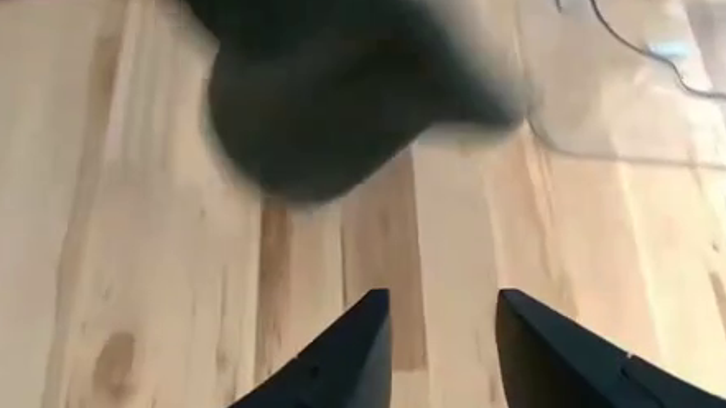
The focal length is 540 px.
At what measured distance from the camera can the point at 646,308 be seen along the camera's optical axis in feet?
0.971

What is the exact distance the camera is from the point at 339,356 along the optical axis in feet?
0.242

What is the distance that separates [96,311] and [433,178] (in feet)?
0.636

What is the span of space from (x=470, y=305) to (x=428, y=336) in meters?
0.029

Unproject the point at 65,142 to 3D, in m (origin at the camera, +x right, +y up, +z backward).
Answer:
(-0.165, 0.034, -0.309)

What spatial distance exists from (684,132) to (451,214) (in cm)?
18.0

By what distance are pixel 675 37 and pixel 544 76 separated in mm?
120

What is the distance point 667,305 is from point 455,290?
0.418ft

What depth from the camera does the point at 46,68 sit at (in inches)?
12.91

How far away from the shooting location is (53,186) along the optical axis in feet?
0.977

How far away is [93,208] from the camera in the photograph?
0.295 metres

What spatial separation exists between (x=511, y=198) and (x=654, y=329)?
0.111 meters

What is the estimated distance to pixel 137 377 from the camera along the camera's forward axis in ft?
0.857

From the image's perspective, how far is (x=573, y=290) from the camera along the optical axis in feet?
0.974

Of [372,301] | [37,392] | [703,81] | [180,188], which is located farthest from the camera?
[703,81]

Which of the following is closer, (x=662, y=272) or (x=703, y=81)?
(x=662, y=272)

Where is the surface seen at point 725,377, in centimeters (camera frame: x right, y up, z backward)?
(20.5, -9.8, -28.3)

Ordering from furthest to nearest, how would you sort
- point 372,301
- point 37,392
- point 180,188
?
point 180,188 → point 37,392 → point 372,301

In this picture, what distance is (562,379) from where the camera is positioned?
0.235 feet

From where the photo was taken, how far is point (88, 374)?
260 mm

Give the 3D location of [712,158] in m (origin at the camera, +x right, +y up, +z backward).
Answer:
(0.235, 0.031, -0.343)

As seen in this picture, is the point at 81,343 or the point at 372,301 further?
the point at 81,343

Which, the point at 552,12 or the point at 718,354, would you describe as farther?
the point at 552,12
